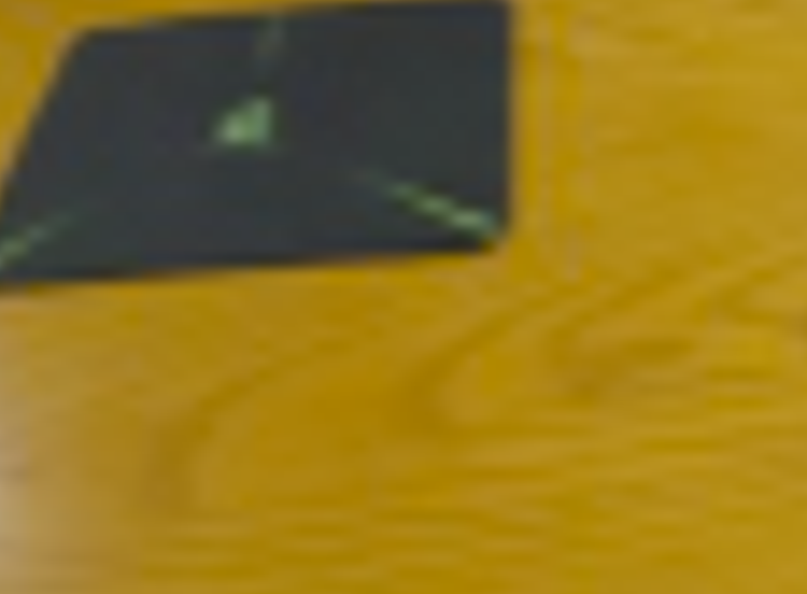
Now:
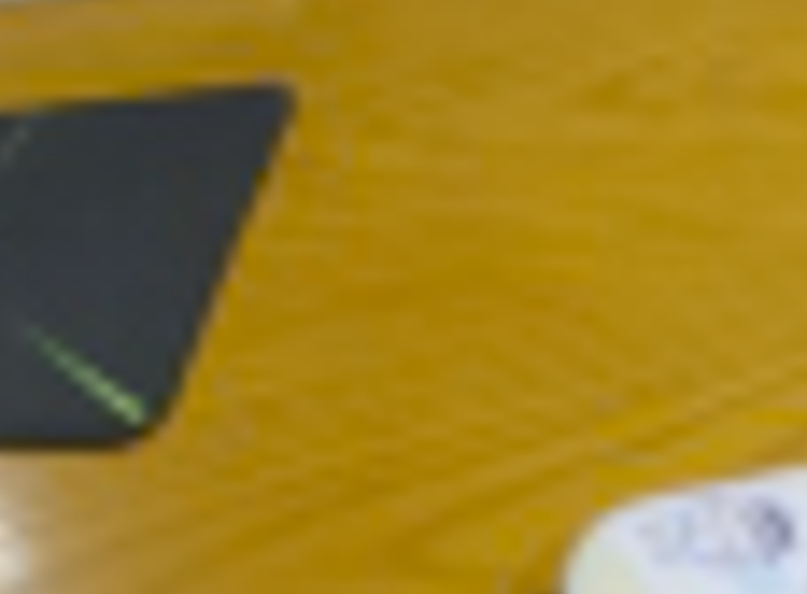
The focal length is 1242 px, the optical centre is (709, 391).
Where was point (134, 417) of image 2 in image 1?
[482, 230]
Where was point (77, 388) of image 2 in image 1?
[421, 214]
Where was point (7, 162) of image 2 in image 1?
[272, 50]
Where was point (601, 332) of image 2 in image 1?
out of view
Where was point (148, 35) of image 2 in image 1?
out of view
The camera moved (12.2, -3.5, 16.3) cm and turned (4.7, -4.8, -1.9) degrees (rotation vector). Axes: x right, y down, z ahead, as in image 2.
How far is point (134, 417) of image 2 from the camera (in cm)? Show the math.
Same point in image 1: (482, 230)
Lens distortion: too large to triangulate
Depth by eye ≈ 33.7 cm
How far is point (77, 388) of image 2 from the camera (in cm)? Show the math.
Same point in image 1: (421, 214)
Lens distortion: too large to triangulate
Depth by eye ≈ 34.5 cm
